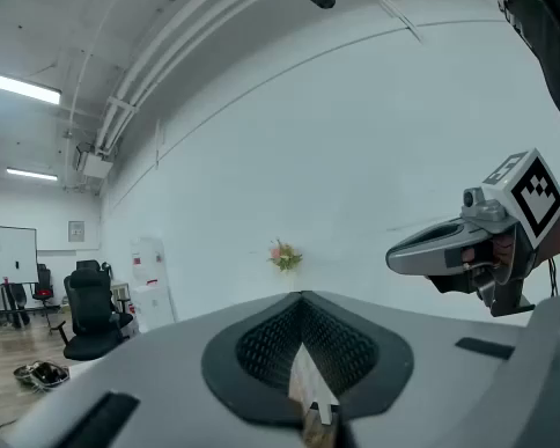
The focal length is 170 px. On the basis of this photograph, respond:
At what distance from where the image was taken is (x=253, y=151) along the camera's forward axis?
102.6 cm

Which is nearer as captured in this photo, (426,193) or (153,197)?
(426,193)

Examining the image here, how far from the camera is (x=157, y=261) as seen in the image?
158.0cm

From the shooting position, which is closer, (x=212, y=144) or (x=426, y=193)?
(x=426, y=193)

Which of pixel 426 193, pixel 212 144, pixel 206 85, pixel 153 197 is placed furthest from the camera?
pixel 153 197

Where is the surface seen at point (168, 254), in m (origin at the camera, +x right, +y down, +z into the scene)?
(-1.067, 0.299, 1.545)

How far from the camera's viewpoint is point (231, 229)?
1.106 meters

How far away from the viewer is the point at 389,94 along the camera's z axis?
0.640 m

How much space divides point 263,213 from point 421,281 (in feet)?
2.788

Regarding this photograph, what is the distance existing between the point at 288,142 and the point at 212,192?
65.4 cm

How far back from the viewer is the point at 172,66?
1096 mm

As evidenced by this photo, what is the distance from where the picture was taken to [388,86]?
0.638m

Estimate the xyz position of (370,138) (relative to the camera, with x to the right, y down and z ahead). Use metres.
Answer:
(0.423, -0.400, 0.700)

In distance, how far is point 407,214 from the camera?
24.97 inches

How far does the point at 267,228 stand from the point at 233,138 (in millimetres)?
685

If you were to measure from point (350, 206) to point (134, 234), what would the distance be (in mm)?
2680

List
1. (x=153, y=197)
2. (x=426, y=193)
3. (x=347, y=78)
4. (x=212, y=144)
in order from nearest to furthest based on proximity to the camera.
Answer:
(x=426, y=193) → (x=347, y=78) → (x=212, y=144) → (x=153, y=197)

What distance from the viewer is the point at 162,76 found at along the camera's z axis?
3.858 feet

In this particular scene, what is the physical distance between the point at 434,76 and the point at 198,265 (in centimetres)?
193.1

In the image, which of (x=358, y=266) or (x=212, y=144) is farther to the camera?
(x=212, y=144)

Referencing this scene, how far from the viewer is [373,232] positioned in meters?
0.706

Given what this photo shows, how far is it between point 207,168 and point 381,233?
122.6cm

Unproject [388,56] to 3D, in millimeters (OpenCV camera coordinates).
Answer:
(588, -930, 614)
